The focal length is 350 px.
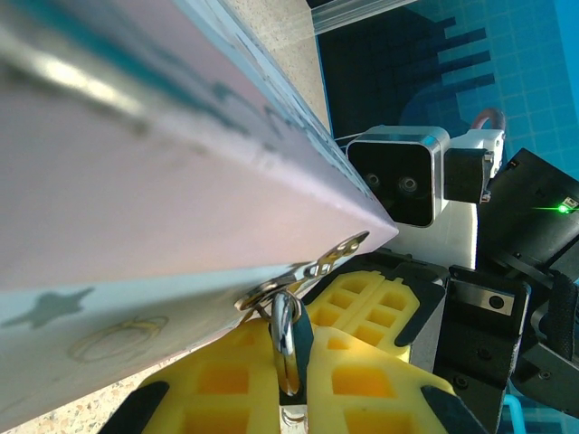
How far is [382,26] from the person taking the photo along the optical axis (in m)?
0.70

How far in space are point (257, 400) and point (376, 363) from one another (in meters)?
0.03

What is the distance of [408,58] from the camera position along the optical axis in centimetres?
68.3

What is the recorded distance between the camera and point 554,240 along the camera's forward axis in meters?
0.20

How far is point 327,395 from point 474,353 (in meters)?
0.13

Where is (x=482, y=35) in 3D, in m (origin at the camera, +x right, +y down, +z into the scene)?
(0.353, -0.330, 0.636)

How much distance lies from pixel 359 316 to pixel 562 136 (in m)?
0.66

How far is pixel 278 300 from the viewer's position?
8.2 cm

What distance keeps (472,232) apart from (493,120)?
0.08 meters

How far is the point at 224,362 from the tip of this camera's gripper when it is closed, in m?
0.03

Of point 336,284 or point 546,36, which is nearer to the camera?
point 336,284

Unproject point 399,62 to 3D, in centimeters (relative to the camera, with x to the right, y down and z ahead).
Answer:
(21.7, -30.3, 68.9)

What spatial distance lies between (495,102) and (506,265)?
538 millimetres

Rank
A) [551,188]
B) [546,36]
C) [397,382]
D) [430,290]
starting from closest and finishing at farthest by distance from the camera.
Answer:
[397,382], [430,290], [551,188], [546,36]

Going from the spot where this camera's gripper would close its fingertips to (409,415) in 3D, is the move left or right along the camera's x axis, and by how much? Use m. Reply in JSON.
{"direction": "right", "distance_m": 0.018}

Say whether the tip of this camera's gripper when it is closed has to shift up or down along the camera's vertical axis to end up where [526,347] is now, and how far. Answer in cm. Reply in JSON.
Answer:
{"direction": "down", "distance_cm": 4.4}

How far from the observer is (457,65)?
652mm

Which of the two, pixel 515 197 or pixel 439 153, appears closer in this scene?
pixel 439 153

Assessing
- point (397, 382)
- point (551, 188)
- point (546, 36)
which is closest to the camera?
point (397, 382)

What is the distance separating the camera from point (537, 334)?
21.4 centimetres

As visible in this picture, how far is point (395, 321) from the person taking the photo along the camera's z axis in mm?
132

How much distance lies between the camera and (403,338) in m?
0.12

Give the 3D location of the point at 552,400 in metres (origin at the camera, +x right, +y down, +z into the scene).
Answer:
(0.160, 0.112, 0.212)

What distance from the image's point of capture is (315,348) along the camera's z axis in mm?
79

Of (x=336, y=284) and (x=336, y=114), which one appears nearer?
(x=336, y=284)

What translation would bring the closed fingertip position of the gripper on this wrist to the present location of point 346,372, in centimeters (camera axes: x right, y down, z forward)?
(1.0, -0.4, -2.5)

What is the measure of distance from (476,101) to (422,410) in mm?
709
